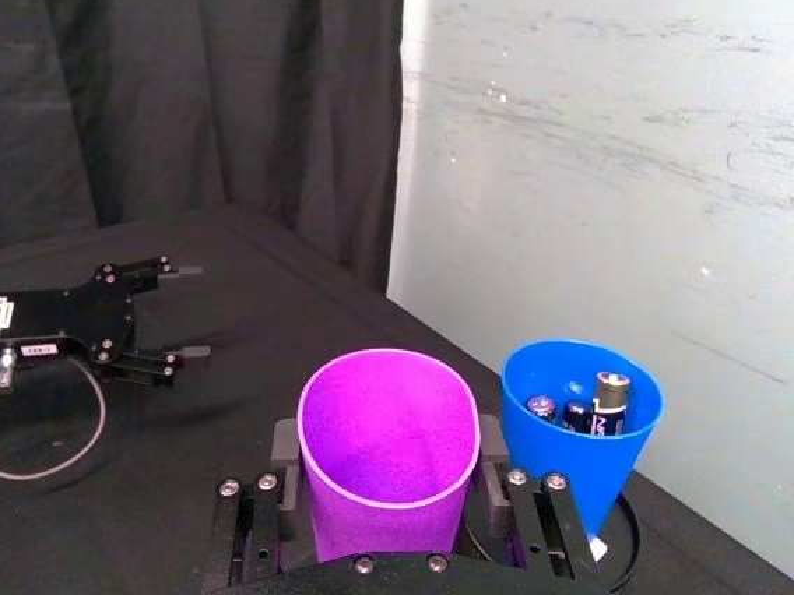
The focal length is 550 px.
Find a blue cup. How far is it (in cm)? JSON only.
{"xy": [559, 368], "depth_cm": 26.3}
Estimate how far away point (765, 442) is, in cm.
62.4
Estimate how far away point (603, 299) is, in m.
0.750
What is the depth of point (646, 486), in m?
0.405
